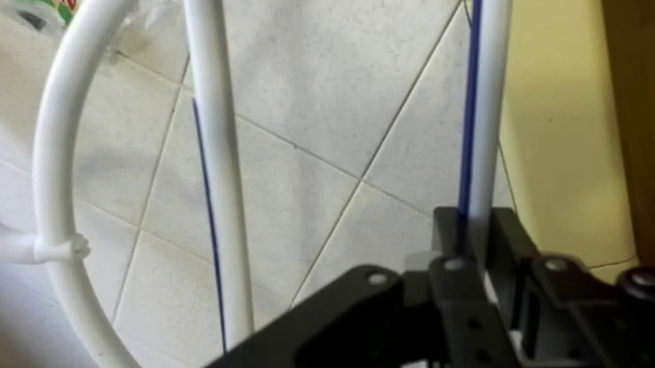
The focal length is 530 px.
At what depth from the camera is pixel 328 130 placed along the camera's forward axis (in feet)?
0.933

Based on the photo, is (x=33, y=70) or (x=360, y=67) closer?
(x=360, y=67)

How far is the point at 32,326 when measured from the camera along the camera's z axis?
0.441 meters

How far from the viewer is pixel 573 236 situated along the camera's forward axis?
273 mm

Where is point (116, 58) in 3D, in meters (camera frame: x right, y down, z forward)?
(-0.112, -0.068, 0.297)

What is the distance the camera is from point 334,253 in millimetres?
324

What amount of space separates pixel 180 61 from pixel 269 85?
0.048 metres

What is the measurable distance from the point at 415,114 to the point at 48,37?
20.1 centimetres

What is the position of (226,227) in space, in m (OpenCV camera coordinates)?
(-0.032, 0.014, 0.172)

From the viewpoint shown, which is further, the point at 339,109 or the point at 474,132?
the point at 339,109

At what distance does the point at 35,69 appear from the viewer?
316 mm

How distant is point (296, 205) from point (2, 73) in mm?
184

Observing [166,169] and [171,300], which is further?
[171,300]

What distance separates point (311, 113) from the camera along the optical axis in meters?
0.282

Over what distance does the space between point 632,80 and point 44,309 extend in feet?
3.312

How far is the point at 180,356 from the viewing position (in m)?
0.410

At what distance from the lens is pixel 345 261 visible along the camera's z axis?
324 mm

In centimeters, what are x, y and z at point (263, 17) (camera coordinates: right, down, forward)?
(-3.1, -8.1, 26.4)

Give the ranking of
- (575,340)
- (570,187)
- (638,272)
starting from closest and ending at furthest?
1. (575,340)
2. (638,272)
3. (570,187)

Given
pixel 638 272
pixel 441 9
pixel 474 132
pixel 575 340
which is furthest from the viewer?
pixel 441 9

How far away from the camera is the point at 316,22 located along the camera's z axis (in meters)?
0.258

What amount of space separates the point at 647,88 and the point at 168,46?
3.225 ft

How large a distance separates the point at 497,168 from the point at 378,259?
0.302ft
